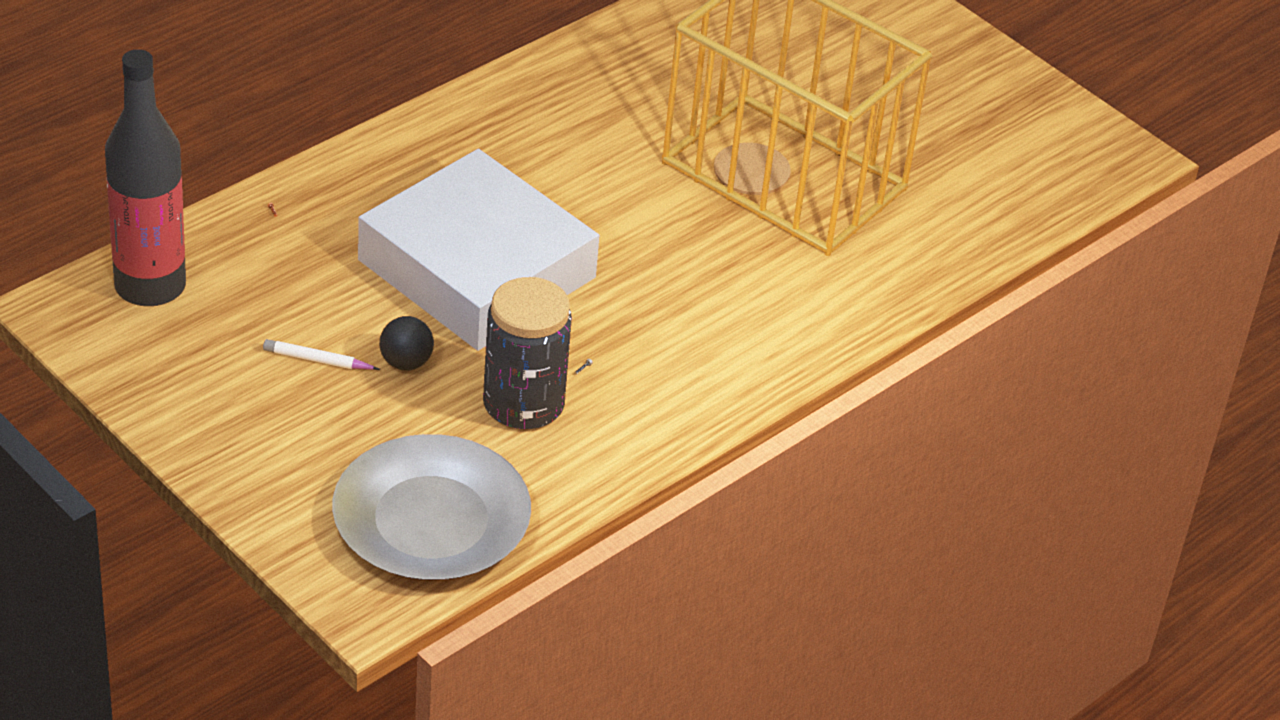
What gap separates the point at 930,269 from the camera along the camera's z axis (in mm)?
3167

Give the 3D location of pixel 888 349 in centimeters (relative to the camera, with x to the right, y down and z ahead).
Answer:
(26.6, -1.1, 306.9)

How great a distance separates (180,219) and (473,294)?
31.4 centimetres

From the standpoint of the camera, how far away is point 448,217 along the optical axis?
3.073 meters

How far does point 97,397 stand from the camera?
2.927 metres

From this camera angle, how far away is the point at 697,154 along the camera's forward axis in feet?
10.553

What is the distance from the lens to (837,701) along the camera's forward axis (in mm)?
3196

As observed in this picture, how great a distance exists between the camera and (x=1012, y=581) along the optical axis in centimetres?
334.5

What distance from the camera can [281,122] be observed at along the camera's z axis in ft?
14.750

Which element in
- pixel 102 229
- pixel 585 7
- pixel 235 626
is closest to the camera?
pixel 235 626

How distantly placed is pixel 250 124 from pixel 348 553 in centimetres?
180.5

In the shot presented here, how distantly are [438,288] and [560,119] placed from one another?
0.374 meters

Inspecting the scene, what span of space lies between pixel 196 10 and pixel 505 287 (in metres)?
1.963

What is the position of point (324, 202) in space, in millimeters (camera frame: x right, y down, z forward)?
(-349, -174, 3171)

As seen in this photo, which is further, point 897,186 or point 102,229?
point 102,229

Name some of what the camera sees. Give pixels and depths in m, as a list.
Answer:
- box (473, 242): 3.047 m
- ball (406, 343): 2.950 m

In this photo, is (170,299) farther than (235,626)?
No

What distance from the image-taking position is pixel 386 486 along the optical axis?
286.1cm
